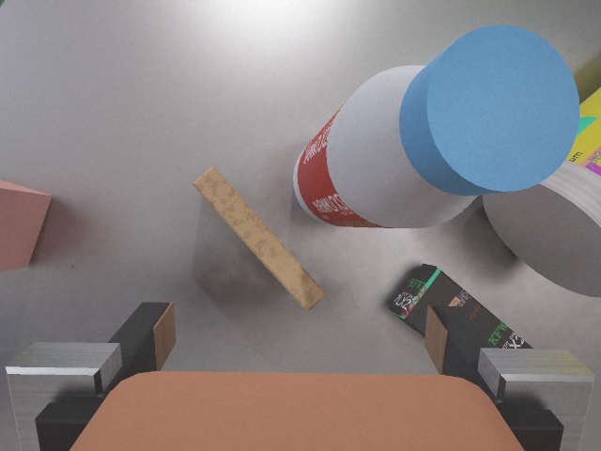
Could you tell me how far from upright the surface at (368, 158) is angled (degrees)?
20°

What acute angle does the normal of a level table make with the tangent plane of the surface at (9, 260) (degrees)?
0°

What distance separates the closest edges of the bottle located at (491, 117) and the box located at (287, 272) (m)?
0.020 m

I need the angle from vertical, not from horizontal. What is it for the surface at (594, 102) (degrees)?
6°

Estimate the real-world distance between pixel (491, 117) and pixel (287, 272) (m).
0.095 m

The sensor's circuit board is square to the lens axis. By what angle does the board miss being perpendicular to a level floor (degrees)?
82°

